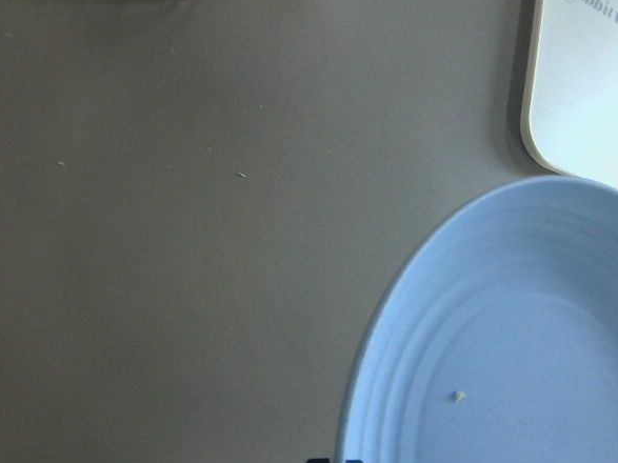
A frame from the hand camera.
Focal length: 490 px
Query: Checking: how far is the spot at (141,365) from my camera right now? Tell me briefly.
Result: I'd say 25.8 cm.
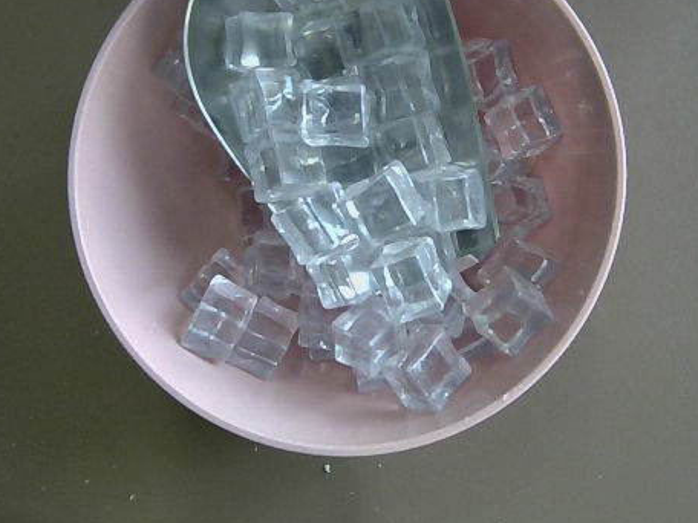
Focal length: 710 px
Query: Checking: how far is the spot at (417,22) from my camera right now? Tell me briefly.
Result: I'd say 25.3 cm.
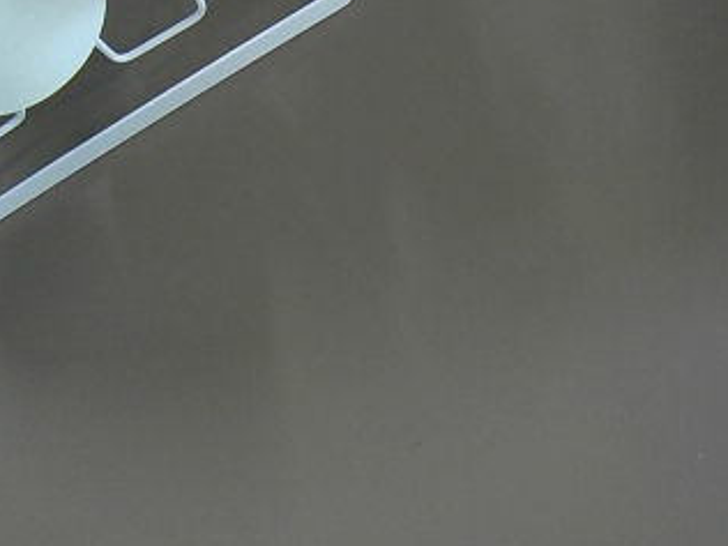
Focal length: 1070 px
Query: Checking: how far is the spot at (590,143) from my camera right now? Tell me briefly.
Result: I'd say 43.4 cm.
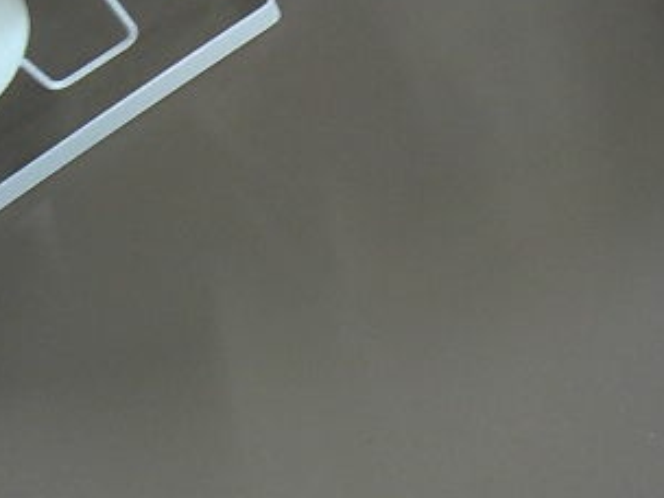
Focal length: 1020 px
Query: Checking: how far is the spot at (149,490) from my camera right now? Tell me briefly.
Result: I'd say 40.1 cm.
